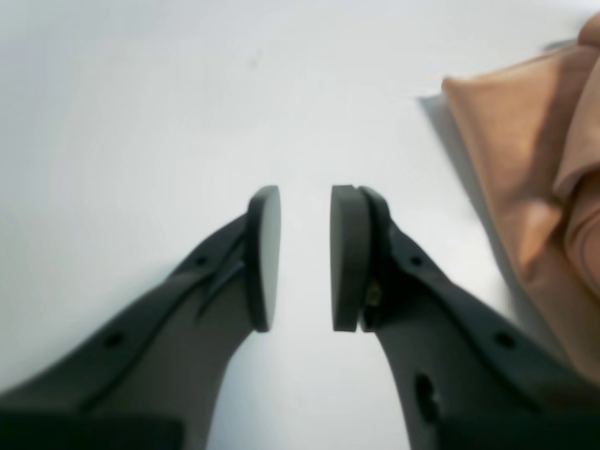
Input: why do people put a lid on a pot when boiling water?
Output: It traps heat so the water boils sooner.
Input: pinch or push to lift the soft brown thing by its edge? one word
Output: Pinch
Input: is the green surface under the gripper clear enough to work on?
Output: The surface is white, not green, and it's mostly clear.
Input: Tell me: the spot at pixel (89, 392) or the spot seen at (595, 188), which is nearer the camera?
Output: The nearer one is the spot at pixel (89, 392).
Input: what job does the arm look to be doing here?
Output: Probably handling or folding cloth
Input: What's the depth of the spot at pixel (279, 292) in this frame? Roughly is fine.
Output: Close to 16 cm.
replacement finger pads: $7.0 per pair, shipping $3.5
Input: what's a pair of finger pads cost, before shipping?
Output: $7.0 per pair
